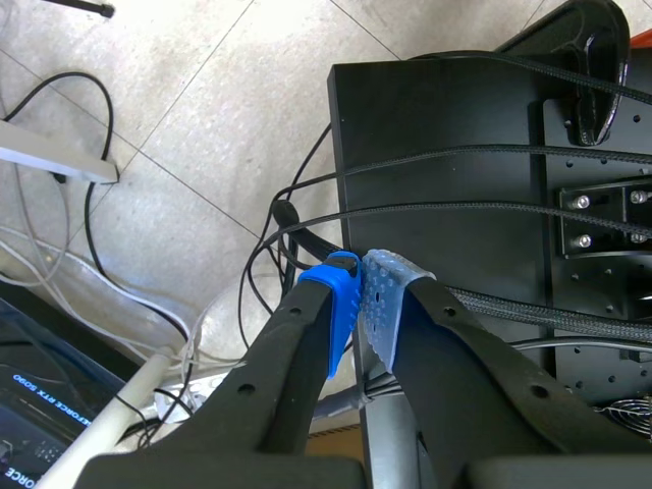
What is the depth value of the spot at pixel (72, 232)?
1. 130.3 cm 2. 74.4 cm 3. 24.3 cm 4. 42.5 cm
2.

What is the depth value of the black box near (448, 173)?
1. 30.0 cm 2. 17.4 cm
1.

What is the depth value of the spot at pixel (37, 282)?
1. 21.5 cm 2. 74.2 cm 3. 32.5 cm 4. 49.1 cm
2.

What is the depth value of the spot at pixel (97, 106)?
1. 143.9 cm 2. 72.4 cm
2.

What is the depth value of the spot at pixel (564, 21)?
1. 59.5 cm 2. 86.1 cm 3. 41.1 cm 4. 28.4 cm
4.

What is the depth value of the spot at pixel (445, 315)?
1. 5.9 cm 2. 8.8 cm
2.

